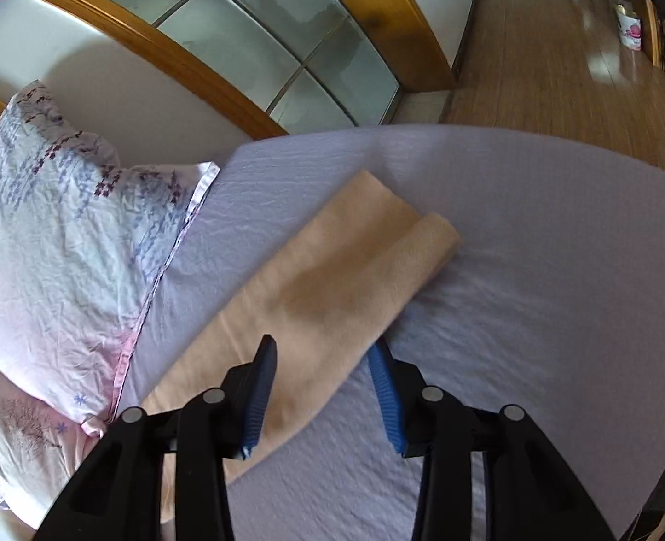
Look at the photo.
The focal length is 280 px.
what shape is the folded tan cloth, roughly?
Long rectangular strip

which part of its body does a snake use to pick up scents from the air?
A snake collects scents from the air with its tongue.

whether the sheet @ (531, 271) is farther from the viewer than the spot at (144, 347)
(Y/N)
N.

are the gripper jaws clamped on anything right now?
No, the jaws are open with nothing held between them.

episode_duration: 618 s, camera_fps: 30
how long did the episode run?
618 s

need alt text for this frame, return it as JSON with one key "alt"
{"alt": "Open black gripper with blue pads above a folded tan cloth on a bed, with floral pillows to the left"}

